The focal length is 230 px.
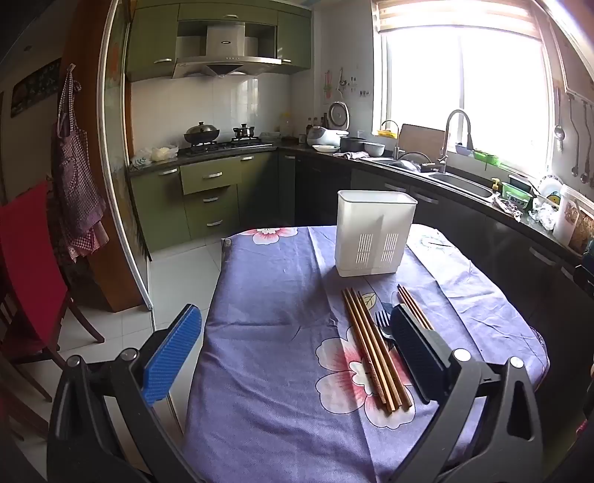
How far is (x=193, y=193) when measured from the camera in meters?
1.67

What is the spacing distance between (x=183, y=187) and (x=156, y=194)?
0.25m

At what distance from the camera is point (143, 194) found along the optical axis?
1.44 meters

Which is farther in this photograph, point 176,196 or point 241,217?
point 241,217

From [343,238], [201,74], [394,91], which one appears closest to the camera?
[343,238]

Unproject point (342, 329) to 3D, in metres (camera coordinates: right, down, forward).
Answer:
(0.073, 0.132, 0.331)

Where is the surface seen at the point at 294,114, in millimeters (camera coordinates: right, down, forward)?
(-3, -1448, 2292)

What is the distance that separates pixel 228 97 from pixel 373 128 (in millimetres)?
1469

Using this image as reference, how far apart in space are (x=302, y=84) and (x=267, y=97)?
411 mm

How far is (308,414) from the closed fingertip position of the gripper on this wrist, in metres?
0.19

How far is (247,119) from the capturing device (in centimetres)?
215.7

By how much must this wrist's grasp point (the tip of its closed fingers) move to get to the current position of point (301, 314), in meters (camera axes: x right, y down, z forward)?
(0.011, 0.081, 0.232)

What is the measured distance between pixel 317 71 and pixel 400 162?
144.1 cm

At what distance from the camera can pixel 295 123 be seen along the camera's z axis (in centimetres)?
232.3

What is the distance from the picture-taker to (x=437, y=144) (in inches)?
47.87

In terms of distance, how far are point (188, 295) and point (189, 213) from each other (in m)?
0.70

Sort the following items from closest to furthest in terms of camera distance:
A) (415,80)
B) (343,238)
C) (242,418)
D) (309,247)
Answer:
(242,418) → (343,238) → (309,247) → (415,80)

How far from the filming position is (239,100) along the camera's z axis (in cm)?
201.3

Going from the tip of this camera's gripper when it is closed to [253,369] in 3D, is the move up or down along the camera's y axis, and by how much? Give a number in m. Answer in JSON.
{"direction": "down", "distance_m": 0.134}

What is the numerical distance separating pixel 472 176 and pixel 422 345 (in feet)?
5.10

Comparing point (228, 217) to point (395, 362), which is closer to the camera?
point (395, 362)

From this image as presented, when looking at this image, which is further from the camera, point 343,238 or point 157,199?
point 157,199

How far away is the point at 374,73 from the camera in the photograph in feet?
4.63

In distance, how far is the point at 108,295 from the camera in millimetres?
1097

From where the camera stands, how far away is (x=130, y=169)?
1338 millimetres

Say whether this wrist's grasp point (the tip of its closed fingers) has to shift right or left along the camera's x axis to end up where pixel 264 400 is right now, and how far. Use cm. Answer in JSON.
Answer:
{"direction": "left", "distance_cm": 3.7}

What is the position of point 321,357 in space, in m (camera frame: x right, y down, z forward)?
(0.036, 0.158, 0.289)
